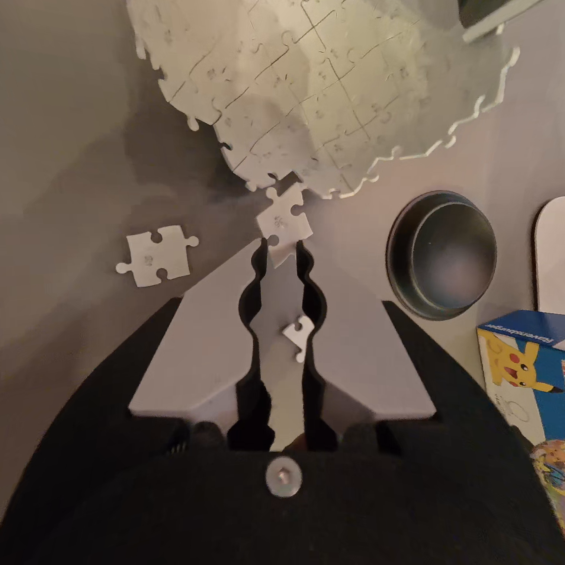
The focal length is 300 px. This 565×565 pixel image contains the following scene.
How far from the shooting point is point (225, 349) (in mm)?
78

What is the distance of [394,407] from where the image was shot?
66mm

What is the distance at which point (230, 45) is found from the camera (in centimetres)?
14.2

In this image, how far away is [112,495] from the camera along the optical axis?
0.160 feet

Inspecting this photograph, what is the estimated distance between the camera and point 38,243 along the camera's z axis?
142 millimetres

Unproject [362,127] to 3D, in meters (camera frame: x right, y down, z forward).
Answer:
(0.044, -0.085, 0.160)

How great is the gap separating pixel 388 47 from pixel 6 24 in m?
0.176

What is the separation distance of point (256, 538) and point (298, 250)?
0.104 metres

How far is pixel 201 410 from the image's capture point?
0.213 feet

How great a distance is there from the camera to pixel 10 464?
148 mm

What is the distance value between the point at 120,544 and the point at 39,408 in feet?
0.475

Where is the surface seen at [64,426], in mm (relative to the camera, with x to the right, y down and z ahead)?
(-44, 29, 61)

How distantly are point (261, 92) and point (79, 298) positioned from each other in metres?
0.143

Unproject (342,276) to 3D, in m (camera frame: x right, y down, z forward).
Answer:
(0.021, -0.003, 0.107)

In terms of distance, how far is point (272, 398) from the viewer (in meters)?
0.185

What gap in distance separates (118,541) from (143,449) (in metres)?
0.015

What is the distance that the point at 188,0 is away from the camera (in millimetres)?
118
